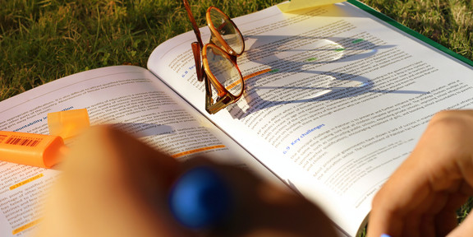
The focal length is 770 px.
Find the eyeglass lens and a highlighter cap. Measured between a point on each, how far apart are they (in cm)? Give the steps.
Eyeglass lens: at (224, 71), depth ≈ 61.8 cm
Highlighter cap: at (68, 123), depth ≈ 57.8 cm
Gap in the image plane ≈ 12.3 cm
Depth gap = 61.8 - 57.8 = 4.0 cm
Total distance = sqrt(gap in the image plane^2 + depth gap^2) = sqrt(12.3^2 + 4.0^2) = 12.9 cm
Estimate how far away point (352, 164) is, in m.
0.53
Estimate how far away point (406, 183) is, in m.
0.45
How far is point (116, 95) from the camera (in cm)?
61.1
